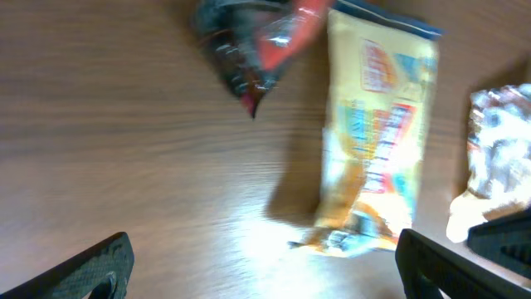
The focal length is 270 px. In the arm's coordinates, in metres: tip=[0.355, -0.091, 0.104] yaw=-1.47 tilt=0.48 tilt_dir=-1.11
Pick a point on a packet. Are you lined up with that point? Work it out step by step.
Packet: pixel (384, 56)
Where the gripper would land: (194, 154)
Offset right in the image ~ 0.154 m
Offset up in the image ~ 0.071 m
Image right, in the arm's axes = (cos(yaw), sin(yaw)) = (cos(-1.47), sin(-1.47)) = (0.101, -0.995)
Image up, in the arm's axes = (-sin(yaw), cos(yaw)) = (0.995, 0.101)
Move = offset right * image right + offset up * image up = 0.154 * (0.101, -0.995) + 0.071 * (0.995, 0.101) = (0.086, -0.146) m
New position = tip + move = (0.355, -0.091) + (0.086, -0.146) = (0.441, -0.237) m
Distance to move = sqrt(0.086**2 + (-0.146)**2) = 0.169 m
Lined up (within 0.02 m)? 0.169 >= 0.02, so no
